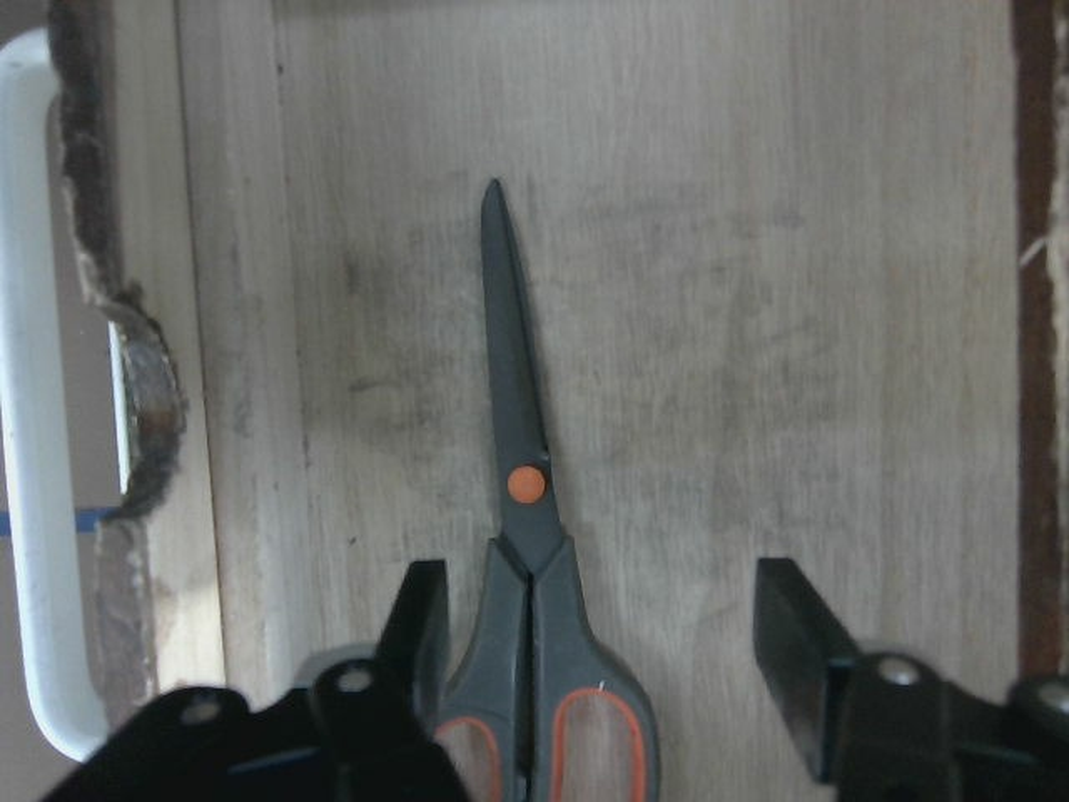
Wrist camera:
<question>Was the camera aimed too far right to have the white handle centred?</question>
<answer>yes</answer>
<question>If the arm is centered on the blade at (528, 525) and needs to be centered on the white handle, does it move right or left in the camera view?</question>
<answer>left</answer>
